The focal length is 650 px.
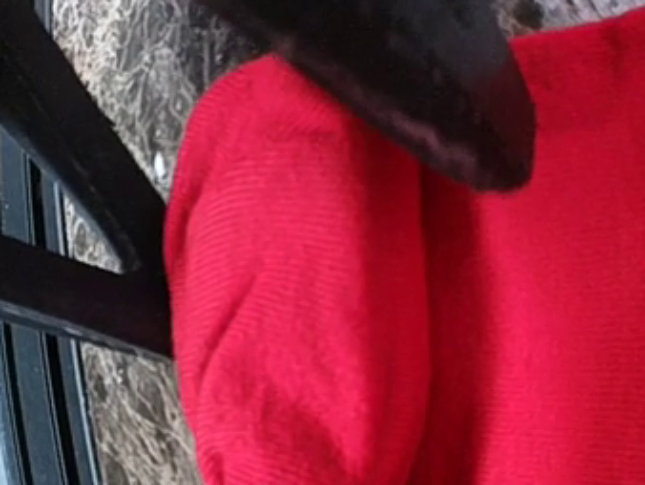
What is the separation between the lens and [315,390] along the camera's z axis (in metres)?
0.068

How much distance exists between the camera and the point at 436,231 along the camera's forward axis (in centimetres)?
8.0

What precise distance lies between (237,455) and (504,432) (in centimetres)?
3.1

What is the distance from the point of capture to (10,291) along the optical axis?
3.05 inches

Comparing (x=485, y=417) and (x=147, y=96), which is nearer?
(x=485, y=417)

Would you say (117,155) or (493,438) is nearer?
(493,438)

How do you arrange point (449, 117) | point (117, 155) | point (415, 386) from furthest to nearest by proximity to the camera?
point (117, 155), point (415, 386), point (449, 117)

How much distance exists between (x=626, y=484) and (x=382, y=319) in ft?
0.108

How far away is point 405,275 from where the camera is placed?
2.86 inches

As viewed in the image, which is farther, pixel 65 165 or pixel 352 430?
pixel 65 165

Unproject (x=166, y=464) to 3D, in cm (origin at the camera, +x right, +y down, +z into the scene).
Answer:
(-3.1, 4.4, 12.2)

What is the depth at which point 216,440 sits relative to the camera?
7.1 cm

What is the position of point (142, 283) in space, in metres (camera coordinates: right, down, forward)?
(-0.026, 0.006, 0.091)

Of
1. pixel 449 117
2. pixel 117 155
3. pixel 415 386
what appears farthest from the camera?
pixel 117 155

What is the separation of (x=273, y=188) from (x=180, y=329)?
22mm

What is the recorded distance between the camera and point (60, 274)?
3.26 inches

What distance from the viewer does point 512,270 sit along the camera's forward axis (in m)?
0.074

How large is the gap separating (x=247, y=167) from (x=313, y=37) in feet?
0.116

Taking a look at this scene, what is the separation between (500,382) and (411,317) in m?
0.014

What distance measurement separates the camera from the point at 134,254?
0.303 ft

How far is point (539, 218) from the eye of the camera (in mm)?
73

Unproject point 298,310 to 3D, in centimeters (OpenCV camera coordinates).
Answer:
(-0.3, 0.7, 7.0)
